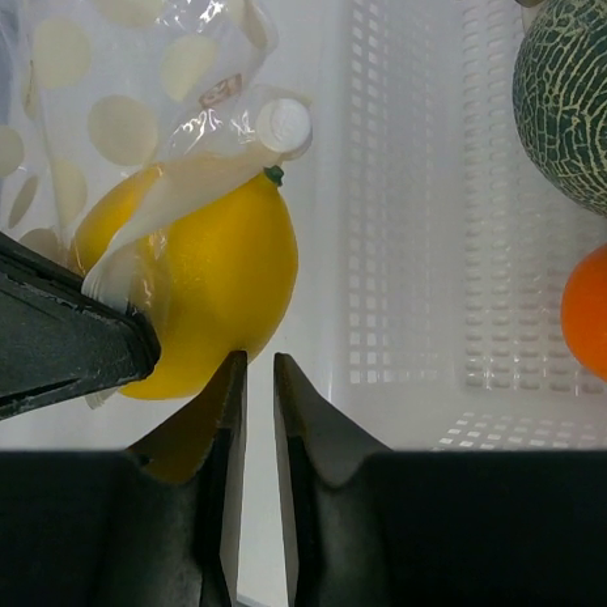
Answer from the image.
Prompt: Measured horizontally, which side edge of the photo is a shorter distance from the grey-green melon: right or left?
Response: right

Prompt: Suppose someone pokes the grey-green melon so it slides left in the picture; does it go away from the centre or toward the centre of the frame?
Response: toward the centre

